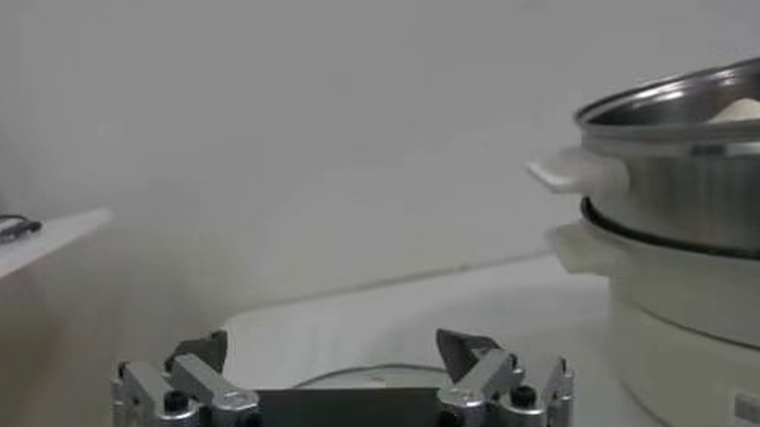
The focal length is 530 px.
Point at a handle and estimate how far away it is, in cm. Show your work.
Pixel: (575, 172)
Edge pixels: (529, 171), (626, 171)
Size in pixels = 626 − 529 = 97 px
Actual size ≈ 6.8 cm
Distance from the camera = focal length × actual size ÷ size in pixels = 530 × 6.8 ÷ 97 = 37.2 cm
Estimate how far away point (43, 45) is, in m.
0.745
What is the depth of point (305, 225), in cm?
75.1
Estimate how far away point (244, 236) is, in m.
0.769
